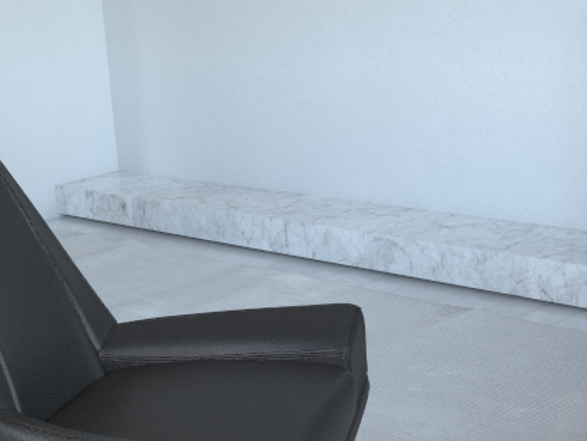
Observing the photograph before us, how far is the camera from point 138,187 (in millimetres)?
5579

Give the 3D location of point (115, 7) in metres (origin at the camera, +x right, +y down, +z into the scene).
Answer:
(-0.83, -1.00, 5.80)

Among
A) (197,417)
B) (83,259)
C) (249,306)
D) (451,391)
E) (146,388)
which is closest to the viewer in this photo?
(197,417)

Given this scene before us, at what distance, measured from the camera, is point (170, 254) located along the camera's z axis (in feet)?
16.2

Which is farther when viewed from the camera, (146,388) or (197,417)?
(146,388)

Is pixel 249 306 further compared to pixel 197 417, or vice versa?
pixel 249 306

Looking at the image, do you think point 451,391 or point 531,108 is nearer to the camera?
point 451,391

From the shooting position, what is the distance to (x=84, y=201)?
563 cm

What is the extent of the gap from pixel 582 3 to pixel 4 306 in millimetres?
2484

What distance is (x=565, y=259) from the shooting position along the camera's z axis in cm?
396

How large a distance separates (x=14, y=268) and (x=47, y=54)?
3.42 metres

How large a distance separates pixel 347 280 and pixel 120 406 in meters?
2.15

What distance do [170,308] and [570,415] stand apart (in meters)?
1.55

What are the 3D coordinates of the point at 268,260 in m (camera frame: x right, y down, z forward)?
(-0.10, 0.15, 4.77)

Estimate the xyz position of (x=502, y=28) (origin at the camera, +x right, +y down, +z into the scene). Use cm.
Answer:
(71, -66, 437)

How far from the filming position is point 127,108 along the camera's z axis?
5.90m

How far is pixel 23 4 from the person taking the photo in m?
5.55

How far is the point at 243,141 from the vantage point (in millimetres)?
5380

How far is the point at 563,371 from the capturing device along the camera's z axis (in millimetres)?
3422

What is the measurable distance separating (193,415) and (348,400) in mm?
333

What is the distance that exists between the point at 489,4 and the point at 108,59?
2.18m

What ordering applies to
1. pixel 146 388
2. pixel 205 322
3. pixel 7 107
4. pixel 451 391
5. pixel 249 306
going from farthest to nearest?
pixel 7 107, pixel 249 306, pixel 451 391, pixel 205 322, pixel 146 388

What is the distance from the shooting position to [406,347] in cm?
368
